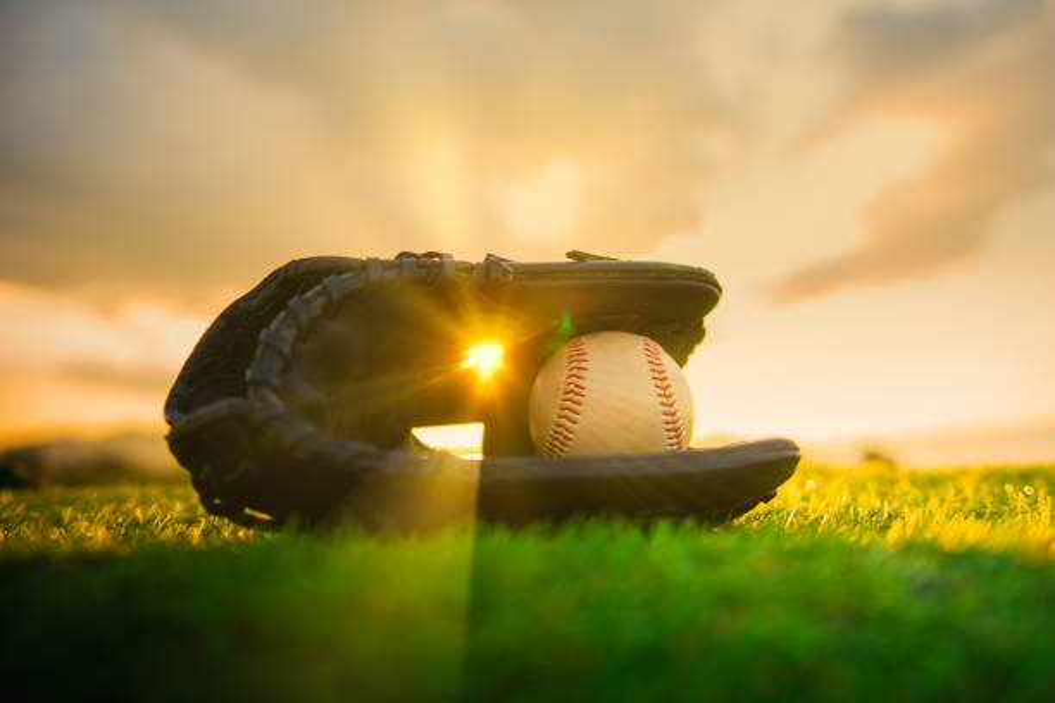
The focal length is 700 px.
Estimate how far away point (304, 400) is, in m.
0.270
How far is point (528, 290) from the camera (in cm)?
32.4
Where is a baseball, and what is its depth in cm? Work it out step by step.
Pixel: (611, 398)
Endpoints: (530, 402), (690, 395)
Apparent size = √((690 - 530)² + (402 - 395)²) = 160 px
True size ≈ 7.6 cm
Distance from the camera = focal length · true size / apparent size = 700 · 7.6 / 160 = 33.2 cm
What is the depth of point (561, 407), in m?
0.335
